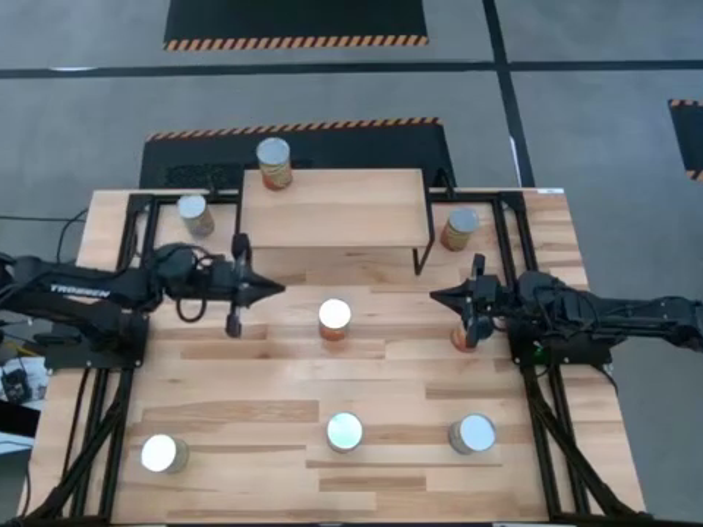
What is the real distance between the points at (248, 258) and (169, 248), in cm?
16.7
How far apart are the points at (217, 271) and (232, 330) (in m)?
0.104
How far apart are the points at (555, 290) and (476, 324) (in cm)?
14.7
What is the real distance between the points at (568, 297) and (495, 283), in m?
0.141
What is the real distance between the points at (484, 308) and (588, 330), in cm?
24.3
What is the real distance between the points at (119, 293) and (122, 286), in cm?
1.3
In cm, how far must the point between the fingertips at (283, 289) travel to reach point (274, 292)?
1.8
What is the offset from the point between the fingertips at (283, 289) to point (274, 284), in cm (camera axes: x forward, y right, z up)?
-0.6, -1.5, 0.8
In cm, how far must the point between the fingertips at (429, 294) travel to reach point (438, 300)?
2.2
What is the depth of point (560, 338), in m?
0.908
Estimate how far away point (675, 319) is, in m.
0.810
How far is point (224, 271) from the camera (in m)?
0.773
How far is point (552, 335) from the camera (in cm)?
90.0
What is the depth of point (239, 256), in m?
0.845
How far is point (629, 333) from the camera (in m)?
0.888
